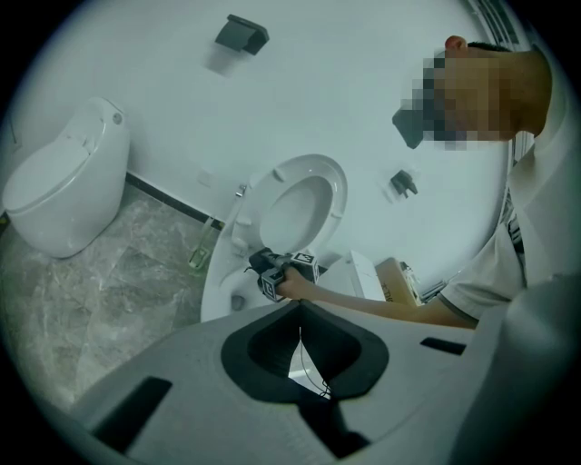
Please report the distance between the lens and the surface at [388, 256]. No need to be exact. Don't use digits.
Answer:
One hundred thirty-one centimetres
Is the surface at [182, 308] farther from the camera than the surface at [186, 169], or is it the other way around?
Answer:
The surface at [186, 169]
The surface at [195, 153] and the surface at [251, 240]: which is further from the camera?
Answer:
The surface at [195, 153]
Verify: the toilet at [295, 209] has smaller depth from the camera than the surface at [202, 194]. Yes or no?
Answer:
Yes
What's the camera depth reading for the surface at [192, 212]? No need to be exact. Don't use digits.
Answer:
Eighty-one centimetres
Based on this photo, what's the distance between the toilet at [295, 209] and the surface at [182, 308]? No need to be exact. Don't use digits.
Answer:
Seventy-two centimetres
